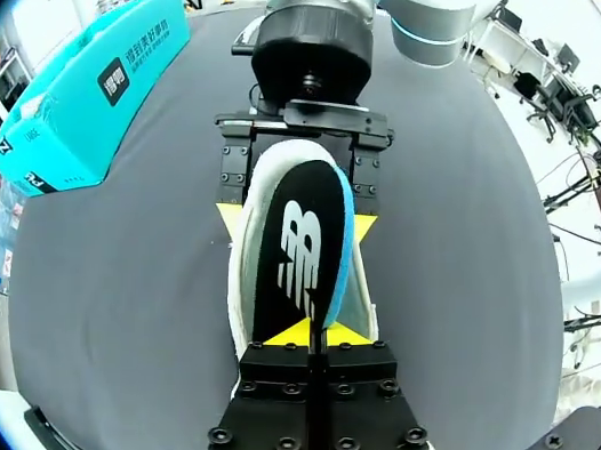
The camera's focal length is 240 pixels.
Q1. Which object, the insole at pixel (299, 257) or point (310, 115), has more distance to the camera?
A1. point (310, 115)

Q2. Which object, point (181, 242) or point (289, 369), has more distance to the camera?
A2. point (181, 242)

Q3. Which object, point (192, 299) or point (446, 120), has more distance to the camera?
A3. point (446, 120)

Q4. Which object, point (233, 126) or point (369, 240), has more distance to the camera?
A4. point (369, 240)

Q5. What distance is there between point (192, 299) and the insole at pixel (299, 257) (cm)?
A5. 14.6 centimeters

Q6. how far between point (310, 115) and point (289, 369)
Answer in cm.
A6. 15.1 centimeters

